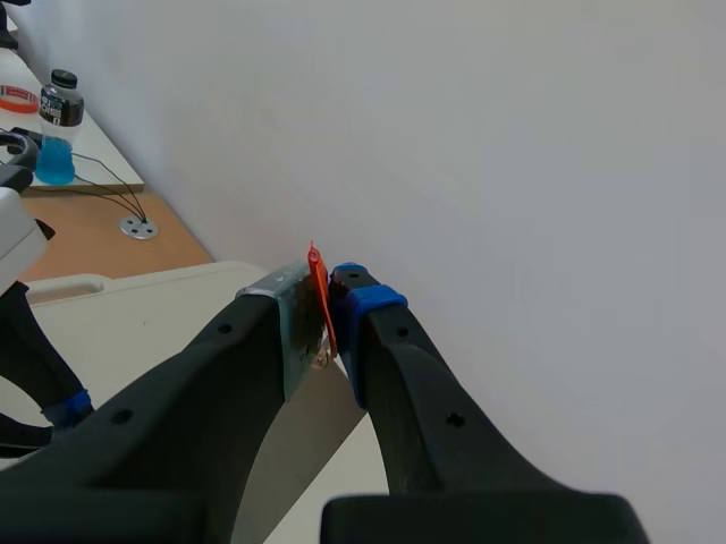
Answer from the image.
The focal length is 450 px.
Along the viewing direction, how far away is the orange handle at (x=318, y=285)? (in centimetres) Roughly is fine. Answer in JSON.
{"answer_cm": 12}

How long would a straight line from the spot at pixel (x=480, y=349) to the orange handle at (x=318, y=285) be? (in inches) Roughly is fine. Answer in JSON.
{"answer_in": 21}

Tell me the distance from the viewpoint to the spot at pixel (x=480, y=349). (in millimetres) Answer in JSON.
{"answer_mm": 613}

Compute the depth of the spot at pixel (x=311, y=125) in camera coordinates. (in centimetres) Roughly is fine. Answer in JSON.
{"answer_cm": 72}

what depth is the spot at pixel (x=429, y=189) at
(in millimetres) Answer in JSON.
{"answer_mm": 618}

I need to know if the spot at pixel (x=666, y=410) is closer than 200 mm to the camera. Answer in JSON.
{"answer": false}

